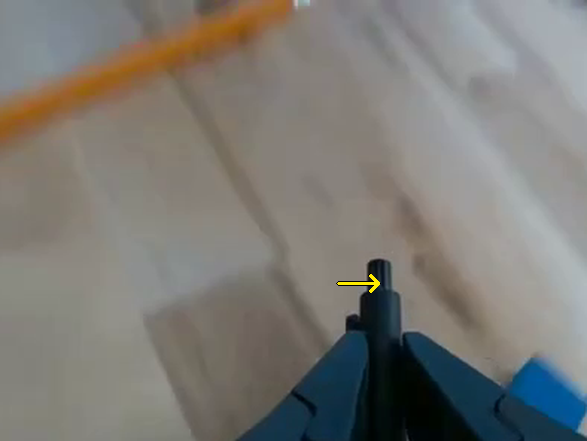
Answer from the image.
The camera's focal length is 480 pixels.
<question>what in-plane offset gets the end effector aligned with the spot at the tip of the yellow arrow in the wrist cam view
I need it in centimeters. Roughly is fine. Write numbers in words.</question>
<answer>left: zero centimetres, up: one centimetre</answer>
